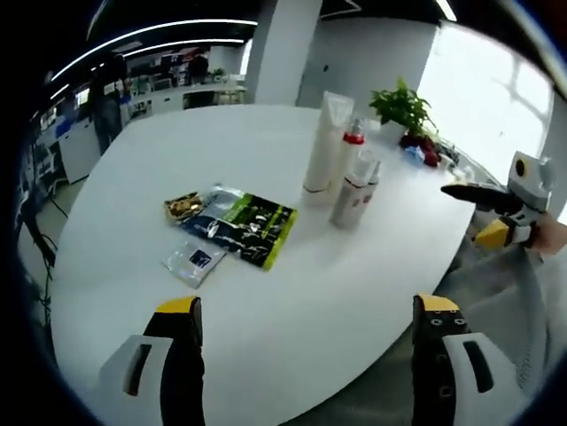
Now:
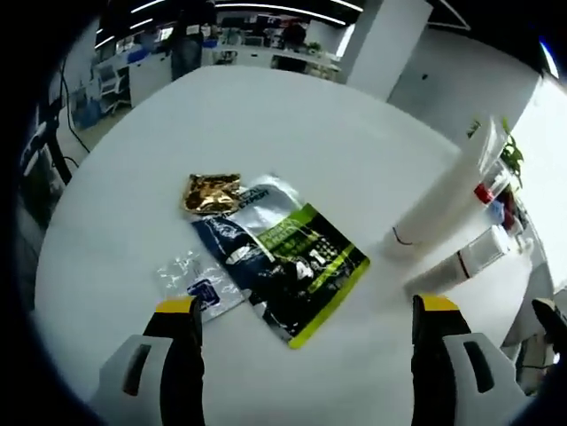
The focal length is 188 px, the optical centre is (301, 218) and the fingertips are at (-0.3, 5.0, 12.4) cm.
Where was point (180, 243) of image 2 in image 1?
[173, 239]
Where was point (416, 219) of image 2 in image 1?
[315, 173]
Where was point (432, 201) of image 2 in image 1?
[316, 158]
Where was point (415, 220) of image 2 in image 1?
[315, 174]
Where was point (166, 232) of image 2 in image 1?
[162, 237]
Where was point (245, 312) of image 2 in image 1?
[229, 259]
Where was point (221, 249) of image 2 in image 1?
[202, 231]
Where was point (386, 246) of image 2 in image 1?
[305, 199]
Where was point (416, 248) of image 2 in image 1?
[327, 193]
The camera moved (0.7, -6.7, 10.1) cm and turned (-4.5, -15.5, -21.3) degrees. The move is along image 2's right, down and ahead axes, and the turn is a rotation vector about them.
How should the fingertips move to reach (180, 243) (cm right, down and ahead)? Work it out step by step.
In image 1: (173, 239)
Lens distortion: too large to triangulate
Estimated depth ≈ 14.7 cm
Right of the camera ≈ -11.3 cm
Down from the camera ≈ 2.3 cm
From the fingertips = (right, down, depth) − fingertips = (-11.3, 2.3, 14.7) − (-0.3, 5.0, 12.4) = (-11.0, -2.7, 2.3) cm
Would the fingertips close on that exact spot? no
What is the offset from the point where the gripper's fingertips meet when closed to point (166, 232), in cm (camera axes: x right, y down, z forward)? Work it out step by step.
In image 1: (162, 237)
Lens distortion: too large to triangulate
Estimated depth ≈ 14.9 cm
Right of the camera ≈ -13.2 cm
Down from the camera ≈ 1.3 cm
From the fingertips = (right, down, depth) − fingertips = (-13.2, 1.3, 14.9) − (-0.3, 5.0, 12.4) = (-12.9, -3.7, 2.5) cm
Would the fingertips close on that exact spot? no
